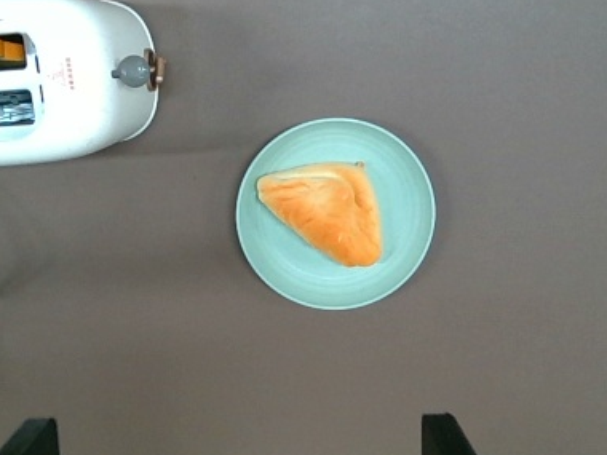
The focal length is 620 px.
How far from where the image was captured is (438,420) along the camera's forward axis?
0.145 m

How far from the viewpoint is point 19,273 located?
2.183 ft

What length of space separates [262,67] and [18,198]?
0.965ft

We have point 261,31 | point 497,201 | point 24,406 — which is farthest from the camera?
point 24,406

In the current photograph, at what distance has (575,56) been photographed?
60.3 centimetres

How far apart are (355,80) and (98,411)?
0.472 m

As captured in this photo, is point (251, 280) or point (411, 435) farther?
point (411, 435)

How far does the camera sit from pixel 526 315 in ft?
2.226

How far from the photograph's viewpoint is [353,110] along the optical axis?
617 millimetres

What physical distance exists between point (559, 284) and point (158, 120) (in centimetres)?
45.7

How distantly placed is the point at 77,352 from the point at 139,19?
372mm

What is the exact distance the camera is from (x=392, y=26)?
594 mm

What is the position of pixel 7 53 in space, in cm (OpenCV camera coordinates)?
(-22.4, -13.1, 45.0)

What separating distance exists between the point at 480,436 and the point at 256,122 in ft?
1.439

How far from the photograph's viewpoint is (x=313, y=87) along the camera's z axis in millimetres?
610

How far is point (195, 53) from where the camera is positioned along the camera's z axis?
0.601 m

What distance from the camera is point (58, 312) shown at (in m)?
0.678

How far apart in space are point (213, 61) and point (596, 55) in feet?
1.239

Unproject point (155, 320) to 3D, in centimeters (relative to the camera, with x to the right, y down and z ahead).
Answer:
(-16.4, 10.2, 68.0)

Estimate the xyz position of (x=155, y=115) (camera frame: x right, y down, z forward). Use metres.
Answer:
(-0.151, -0.114, 0.618)

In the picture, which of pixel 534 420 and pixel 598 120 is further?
pixel 534 420

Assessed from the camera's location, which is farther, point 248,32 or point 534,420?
point 534,420

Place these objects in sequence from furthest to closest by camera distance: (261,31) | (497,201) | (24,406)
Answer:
(24,406) > (497,201) > (261,31)
